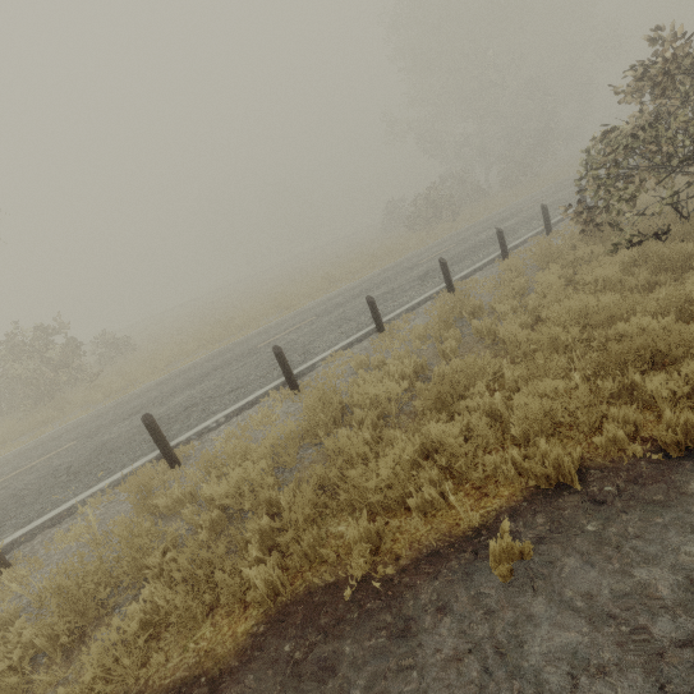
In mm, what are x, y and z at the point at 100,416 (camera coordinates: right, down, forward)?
(-7025, 1986, 11765)

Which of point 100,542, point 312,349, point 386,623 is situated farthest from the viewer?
point 312,349

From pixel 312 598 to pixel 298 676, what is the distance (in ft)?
2.15

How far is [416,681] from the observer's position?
2.78m

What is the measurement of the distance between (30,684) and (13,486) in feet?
20.3

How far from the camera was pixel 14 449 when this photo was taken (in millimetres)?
12621

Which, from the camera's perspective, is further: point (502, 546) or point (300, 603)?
point (300, 603)

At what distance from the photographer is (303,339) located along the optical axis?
11.4 meters

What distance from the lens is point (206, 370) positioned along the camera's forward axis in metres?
12.2

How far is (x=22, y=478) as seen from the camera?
8.81 m

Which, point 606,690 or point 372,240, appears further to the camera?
point 372,240

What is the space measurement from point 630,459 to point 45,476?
10.2 m

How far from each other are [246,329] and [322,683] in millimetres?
16082

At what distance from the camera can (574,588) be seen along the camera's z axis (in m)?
2.96

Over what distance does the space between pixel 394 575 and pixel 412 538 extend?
1.38ft

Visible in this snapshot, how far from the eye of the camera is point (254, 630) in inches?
142

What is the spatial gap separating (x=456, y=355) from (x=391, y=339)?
2161 mm

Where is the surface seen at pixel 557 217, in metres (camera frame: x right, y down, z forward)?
(7.73, -4.70, 14.97)

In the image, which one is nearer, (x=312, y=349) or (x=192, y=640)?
(x=192, y=640)

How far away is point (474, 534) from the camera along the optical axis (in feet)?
12.1

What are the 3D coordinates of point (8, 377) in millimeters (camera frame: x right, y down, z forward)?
(-14301, 1324, 17573)

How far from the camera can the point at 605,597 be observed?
111 inches

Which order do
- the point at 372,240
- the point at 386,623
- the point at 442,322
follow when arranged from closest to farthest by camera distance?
the point at 386,623 → the point at 442,322 → the point at 372,240
